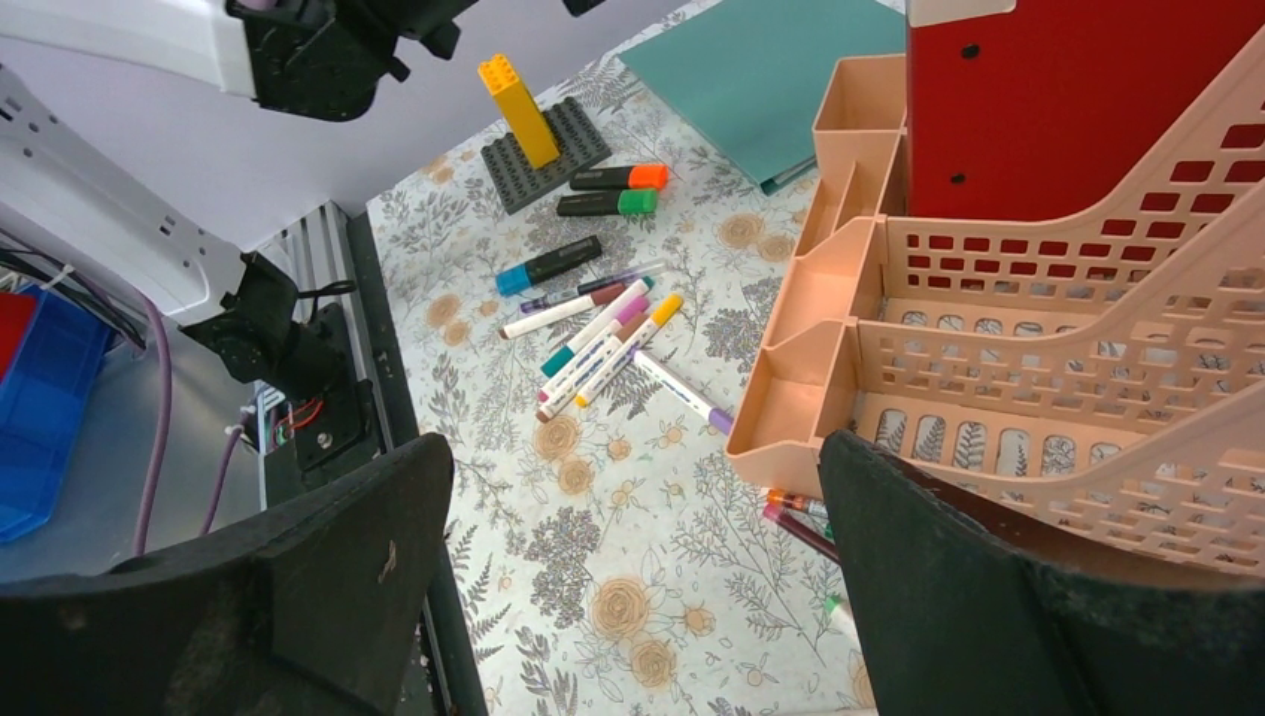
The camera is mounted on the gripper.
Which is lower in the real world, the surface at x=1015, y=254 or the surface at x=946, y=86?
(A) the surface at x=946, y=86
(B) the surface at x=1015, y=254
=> (B)
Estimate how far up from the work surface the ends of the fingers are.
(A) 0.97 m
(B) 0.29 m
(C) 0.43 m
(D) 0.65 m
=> (B)
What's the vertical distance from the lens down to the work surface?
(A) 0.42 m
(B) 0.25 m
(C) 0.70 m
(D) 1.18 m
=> (A)
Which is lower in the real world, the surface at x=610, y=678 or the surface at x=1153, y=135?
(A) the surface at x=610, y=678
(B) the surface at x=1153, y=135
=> (A)
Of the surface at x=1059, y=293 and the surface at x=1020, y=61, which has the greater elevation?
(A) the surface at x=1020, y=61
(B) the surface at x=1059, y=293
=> (A)
